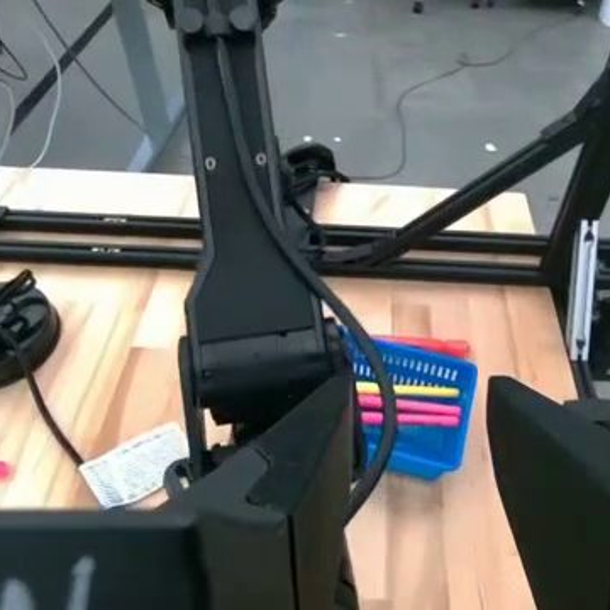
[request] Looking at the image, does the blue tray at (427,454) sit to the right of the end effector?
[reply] Yes.
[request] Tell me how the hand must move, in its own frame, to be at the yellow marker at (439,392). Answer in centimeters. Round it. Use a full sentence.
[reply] Go 5 cm to the right, 20 cm down and 38 cm forward.
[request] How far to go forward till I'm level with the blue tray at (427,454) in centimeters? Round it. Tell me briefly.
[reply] About 32 cm along the axis.
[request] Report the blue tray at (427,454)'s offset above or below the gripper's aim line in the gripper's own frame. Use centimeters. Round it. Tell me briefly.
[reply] Looks like 24 cm down.
